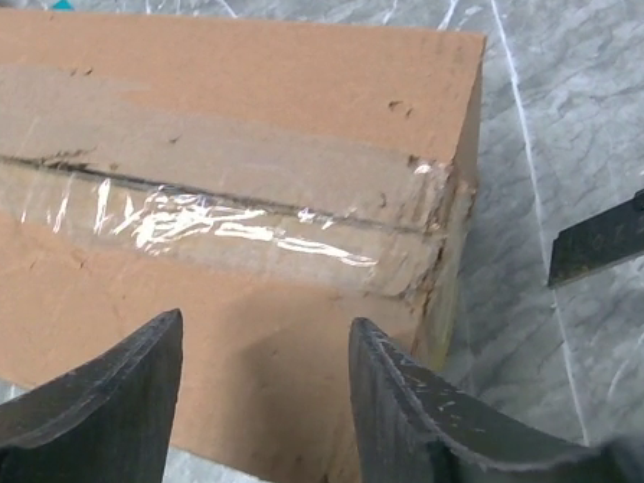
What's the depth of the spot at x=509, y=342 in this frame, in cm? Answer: approximately 25.6 cm
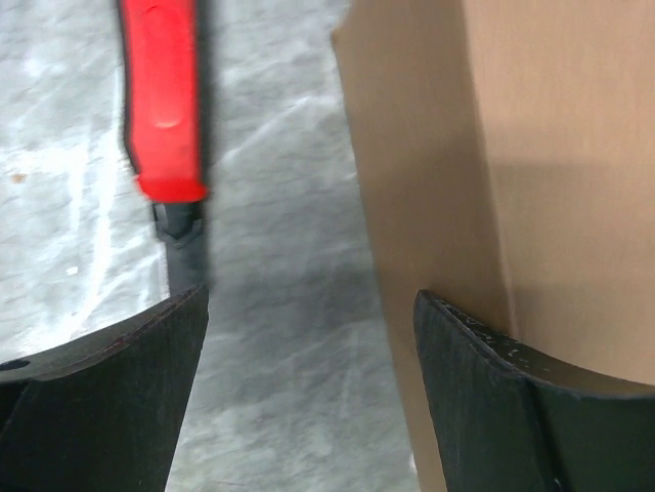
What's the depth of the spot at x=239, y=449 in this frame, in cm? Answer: approximately 19.8 cm
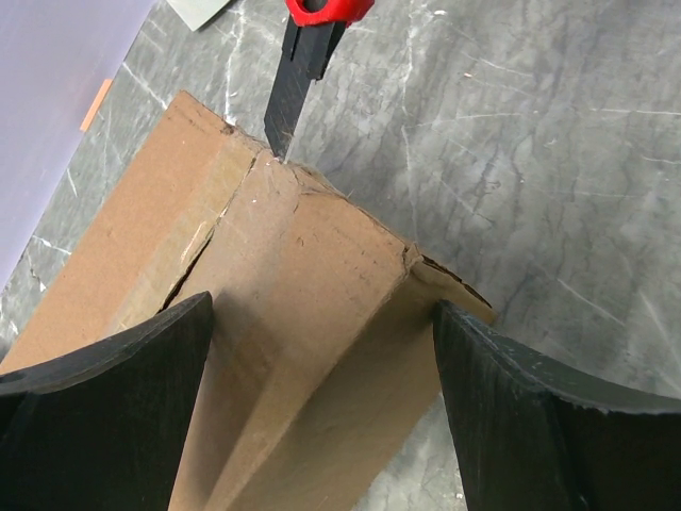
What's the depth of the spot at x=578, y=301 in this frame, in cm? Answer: approximately 18.0 cm
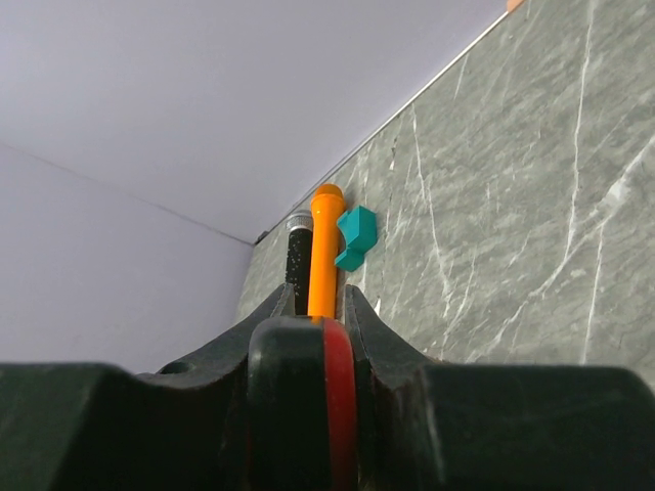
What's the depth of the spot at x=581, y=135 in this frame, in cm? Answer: approximately 28.1 cm
